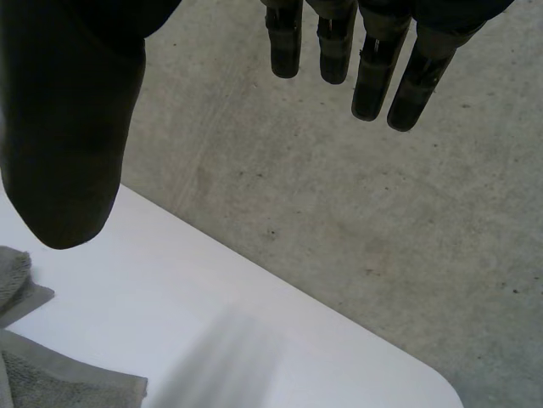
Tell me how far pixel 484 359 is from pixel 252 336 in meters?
0.45

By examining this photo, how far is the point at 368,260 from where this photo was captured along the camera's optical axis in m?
0.65

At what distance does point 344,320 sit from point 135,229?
438mm

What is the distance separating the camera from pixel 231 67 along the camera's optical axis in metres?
0.64

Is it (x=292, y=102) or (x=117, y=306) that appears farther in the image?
(x=292, y=102)

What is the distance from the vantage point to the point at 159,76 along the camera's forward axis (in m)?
0.68

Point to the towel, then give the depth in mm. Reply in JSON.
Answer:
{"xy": [52, 374], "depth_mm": 299}

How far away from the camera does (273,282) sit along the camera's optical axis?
2.181ft

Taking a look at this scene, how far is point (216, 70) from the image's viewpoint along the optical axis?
653 millimetres

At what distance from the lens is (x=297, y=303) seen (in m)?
0.64

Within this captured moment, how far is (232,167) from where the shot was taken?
2.227ft

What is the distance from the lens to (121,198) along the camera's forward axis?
27.09 inches

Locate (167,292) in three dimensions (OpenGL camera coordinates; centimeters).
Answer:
(-15.7, -14.2, -51.8)

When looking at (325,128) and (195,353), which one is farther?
(325,128)

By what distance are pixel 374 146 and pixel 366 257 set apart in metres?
0.21

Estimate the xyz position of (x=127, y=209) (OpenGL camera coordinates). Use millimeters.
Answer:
(-282, -17, -668)

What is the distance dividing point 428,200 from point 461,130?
131mm
